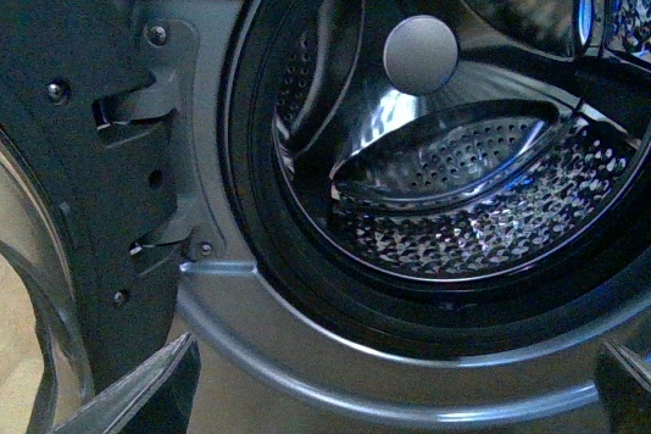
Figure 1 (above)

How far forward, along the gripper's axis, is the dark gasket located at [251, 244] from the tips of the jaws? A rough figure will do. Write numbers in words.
Twenty-six centimetres.
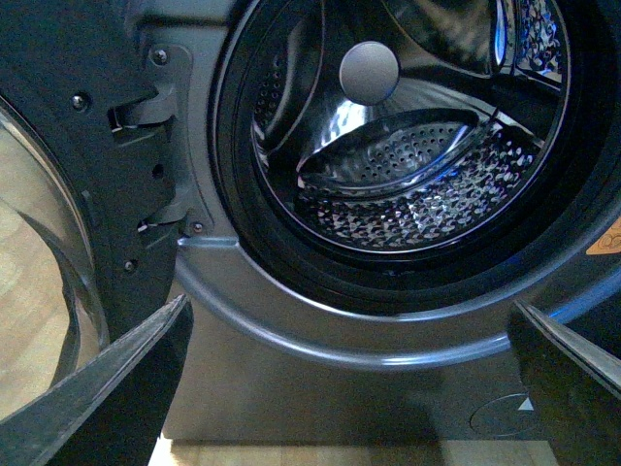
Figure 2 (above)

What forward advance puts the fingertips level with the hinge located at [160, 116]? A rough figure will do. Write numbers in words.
Twenty-two centimetres.
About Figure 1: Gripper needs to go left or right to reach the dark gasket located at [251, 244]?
Left.
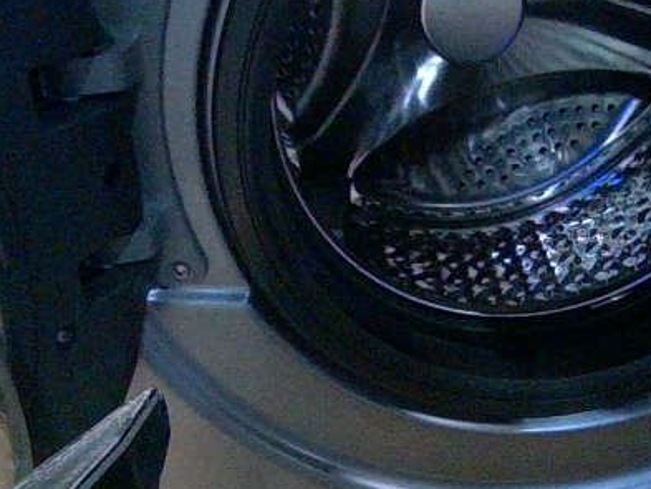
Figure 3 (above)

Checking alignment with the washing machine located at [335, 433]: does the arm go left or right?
Left.
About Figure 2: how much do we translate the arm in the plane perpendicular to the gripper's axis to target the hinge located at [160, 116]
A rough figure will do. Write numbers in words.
Left: twelve centimetres / up: zero centimetres.
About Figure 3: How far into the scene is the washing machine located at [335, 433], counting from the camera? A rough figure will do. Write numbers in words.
Forty-five centimetres.
